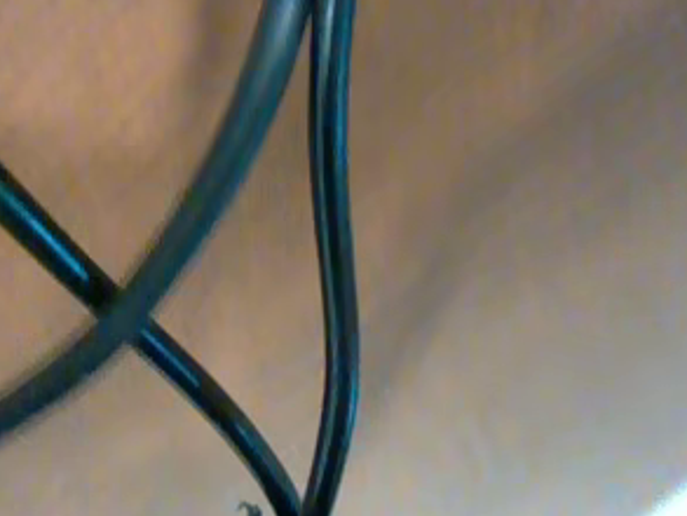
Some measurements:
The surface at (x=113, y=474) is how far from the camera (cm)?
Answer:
13.3
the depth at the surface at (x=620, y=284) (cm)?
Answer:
20.2
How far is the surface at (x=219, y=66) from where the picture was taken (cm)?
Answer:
9.6
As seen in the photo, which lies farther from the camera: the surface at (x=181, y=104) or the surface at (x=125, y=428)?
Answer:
surface at (x=125, y=428)
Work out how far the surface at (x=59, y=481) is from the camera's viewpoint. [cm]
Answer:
12.6
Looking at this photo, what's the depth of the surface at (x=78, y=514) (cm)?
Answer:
13.4
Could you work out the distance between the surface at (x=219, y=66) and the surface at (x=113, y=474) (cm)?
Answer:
7.7
